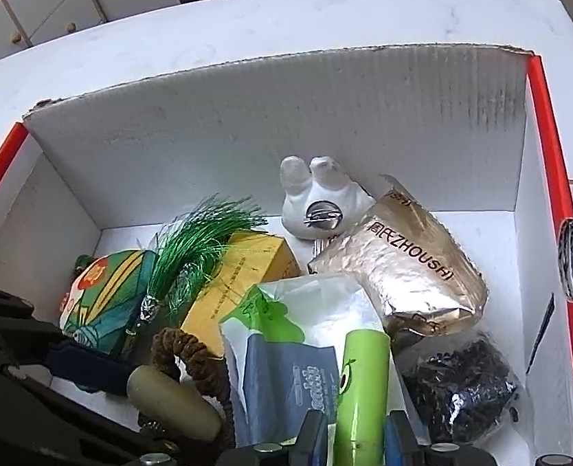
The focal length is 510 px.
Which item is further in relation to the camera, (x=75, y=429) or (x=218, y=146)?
(x=218, y=146)

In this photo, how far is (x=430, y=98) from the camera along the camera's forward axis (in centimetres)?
22.4

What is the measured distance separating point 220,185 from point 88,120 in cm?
8.6

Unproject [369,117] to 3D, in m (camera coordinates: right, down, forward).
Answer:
(0.038, -0.056, 0.241)

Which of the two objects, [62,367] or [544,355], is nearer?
[544,355]

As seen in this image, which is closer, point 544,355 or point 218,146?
point 544,355

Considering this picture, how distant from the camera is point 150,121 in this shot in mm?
267

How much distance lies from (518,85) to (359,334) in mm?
136

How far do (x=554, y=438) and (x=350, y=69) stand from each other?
17.2 cm

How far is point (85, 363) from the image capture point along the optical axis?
0.729ft

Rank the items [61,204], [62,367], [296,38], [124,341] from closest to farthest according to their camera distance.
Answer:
[62,367] → [124,341] → [61,204] → [296,38]

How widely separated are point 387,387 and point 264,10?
445mm

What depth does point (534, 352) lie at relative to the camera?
0.190 metres

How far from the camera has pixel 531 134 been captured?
19.4cm

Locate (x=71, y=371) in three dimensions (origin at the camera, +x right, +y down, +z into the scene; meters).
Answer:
(-0.100, 0.060, 0.216)

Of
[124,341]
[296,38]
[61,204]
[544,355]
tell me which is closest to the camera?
[544,355]

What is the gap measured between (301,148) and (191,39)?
29.3 cm

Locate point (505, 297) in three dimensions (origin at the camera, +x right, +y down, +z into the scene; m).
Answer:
(0.109, 0.031, 0.240)

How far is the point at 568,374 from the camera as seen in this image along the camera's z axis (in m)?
0.126

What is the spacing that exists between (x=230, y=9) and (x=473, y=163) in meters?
0.367

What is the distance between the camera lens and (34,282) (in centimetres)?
27.8

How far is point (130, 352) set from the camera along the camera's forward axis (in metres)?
0.257

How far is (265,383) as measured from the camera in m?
0.177
